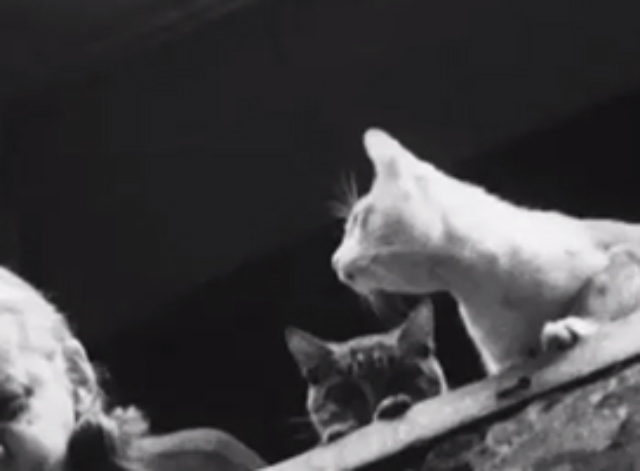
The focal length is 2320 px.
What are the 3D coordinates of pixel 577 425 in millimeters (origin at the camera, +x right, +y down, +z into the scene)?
(340, 250, 3059)

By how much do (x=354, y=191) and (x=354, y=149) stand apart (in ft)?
3.98

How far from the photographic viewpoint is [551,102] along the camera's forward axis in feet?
17.9

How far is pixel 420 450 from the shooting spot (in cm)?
313

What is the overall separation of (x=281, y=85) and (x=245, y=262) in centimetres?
46

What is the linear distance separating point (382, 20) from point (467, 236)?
180 cm

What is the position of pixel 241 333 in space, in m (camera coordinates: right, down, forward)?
(-0.19, 0.23, 5.45)

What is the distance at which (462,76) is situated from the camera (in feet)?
17.7

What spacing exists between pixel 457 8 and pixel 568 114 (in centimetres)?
40

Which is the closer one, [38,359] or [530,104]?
[38,359]

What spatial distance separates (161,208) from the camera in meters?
5.49

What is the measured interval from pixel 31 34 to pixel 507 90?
1.12 m

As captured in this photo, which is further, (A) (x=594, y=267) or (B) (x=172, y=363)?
(B) (x=172, y=363)

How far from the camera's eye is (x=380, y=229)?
3569 millimetres

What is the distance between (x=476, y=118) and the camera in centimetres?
546

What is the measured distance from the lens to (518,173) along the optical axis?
5479mm

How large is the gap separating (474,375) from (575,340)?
2.15 m

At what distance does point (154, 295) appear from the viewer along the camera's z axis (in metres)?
5.57

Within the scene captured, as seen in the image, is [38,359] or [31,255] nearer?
[38,359]

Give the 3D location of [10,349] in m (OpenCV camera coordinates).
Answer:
(-0.48, 0.18, 3.61)

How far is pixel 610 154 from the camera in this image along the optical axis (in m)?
5.39
